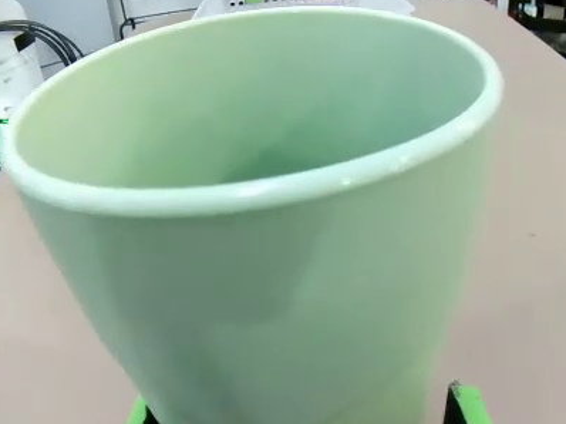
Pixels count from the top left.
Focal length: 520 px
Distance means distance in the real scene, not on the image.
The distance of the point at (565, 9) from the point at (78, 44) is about 344.9 centimeters.
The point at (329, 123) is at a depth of 12.1 centimeters.
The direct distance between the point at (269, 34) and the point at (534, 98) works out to 41.2 centimeters.
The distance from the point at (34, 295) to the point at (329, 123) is 24.1 centimeters.
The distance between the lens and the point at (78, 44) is 378.7 centimeters.
